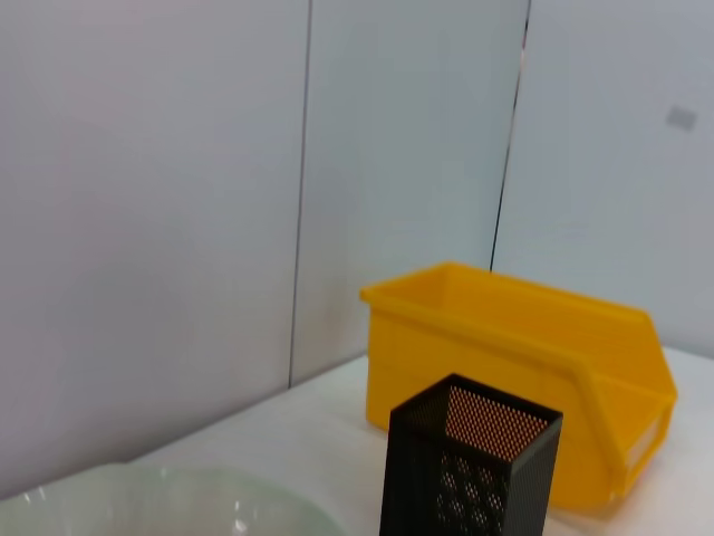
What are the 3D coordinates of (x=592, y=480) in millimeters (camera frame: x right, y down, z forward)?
(159, 137, 449)

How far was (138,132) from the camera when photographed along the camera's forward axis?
46.1 centimetres

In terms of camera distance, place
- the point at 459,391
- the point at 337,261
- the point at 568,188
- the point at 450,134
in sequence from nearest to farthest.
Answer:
the point at 459,391
the point at 337,261
the point at 450,134
the point at 568,188

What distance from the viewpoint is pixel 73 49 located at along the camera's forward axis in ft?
1.355

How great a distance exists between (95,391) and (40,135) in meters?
0.180

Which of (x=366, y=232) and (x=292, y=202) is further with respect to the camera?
(x=366, y=232)

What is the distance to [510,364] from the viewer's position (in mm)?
471

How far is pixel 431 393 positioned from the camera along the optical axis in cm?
40.3

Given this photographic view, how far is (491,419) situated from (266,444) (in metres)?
0.205

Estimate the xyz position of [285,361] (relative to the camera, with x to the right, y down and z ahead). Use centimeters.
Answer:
(-6.0, 8.4, 63.3)

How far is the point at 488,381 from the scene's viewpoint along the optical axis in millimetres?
486

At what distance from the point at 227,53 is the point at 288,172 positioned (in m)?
0.116

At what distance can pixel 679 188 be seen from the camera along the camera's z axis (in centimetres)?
80.0

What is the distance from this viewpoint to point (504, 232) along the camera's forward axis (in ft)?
3.060

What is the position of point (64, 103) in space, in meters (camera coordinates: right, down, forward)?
(-0.173, -0.102, 0.416)

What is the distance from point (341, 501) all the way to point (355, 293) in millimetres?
265

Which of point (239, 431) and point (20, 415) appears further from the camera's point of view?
point (239, 431)

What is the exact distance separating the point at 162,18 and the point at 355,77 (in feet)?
0.695

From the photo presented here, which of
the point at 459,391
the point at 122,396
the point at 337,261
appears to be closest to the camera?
the point at 459,391

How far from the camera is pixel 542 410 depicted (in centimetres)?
38.8

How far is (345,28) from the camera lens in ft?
1.957

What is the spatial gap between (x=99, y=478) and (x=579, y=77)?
0.717 metres

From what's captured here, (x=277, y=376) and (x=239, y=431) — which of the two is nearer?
(x=239, y=431)
